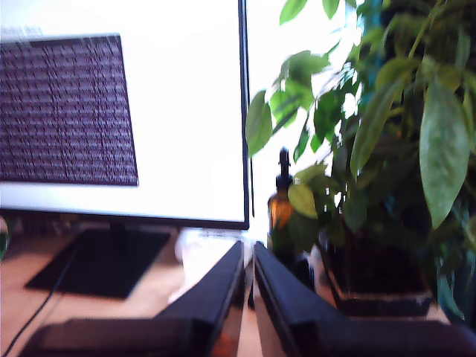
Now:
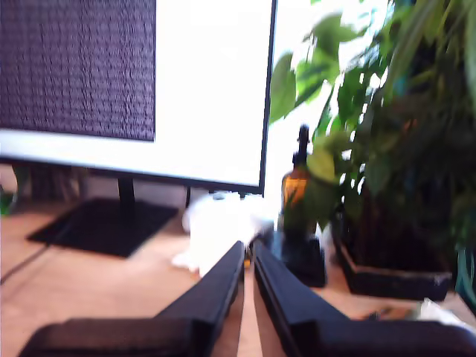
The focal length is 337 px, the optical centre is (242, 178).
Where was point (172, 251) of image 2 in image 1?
[168, 286]
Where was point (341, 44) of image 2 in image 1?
[312, 75]
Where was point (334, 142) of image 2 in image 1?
[312, 178]
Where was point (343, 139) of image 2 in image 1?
[321, 174]
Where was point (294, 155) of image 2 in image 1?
[277, 178]
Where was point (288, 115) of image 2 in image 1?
[267, 143]
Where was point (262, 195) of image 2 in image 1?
[247, 231]
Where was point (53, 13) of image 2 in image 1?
[18, 65]
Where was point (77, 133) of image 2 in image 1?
[60, 181]
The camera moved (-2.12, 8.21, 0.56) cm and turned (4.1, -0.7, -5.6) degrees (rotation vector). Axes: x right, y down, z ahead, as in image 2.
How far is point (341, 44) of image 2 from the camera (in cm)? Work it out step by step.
Match in image 1: (312, 75)
Lens distortion: small
With the camera's turn undone = (312, 75) rotated by (-4.1, 0.7, 5.6) degrees = (323, 108)
Parallax in y = 108 - 44 = 64 px
Pixels from centre = 108 - 178 = -70 px
Depth = (focal length * move down - pixels from centre * move ahead) / parallax = (337 * 8.21 - (-70) * 0.56) / 64 = (2766.77 - (-39.2)) / 64 = 2805.97 / 64 = 43.8 cm
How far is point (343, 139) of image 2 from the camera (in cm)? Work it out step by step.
Match in image 1: (321, 174)
Lens distortion: small
With the camera's turn undone = (321, 174) rotated by (-4.1, 0.7, 5.6) degrees = (324, 206)
Parallax in y = 206 - 139 = 67 px
Pixels from centre = 206 - 178 = 28 px
Depth = (focal length * move down - pixels from centre * move ahead) / parallax = (337 * 8.21 - 28 * 0.56) / 67 = (2766.77 - 15.68) / 67 = 2751.09 / 67 = 41.1 cm
